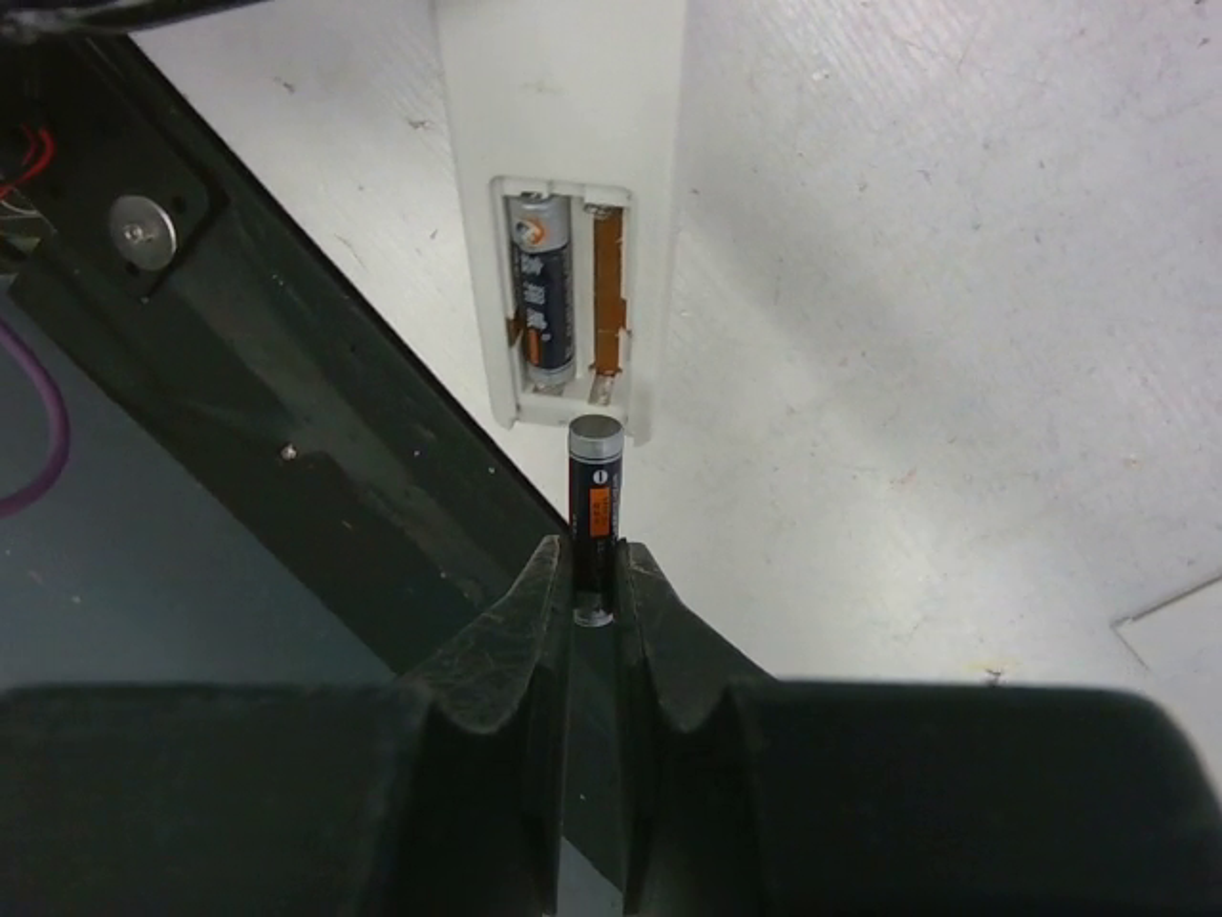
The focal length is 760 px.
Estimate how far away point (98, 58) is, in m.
0.28
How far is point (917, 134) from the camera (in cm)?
24.1
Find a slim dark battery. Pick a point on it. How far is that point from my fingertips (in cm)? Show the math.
Where the fingertips would meet: at (592, 551), depth ≈ 14.9 cm
Slim dark battery: at (596, 438), depth ≈ 13.7 cm
Forward = object depth - fingertip depth = 13.7 - 14.9 = -1.2 cm
Right of the fingertips ≈ 0.1 cm
Down from the fingertips ≈ -2.2 cm
Distance = √(forward² + right² + down²) = √((-1.2)² + 0.1² + (-2.2)²) = 2.5 cm
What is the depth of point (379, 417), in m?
0.33
